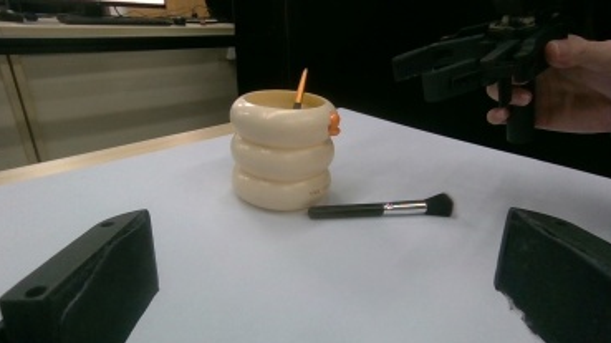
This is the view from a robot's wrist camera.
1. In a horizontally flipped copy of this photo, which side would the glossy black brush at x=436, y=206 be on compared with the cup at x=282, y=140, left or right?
Left
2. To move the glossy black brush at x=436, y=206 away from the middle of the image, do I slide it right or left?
Right
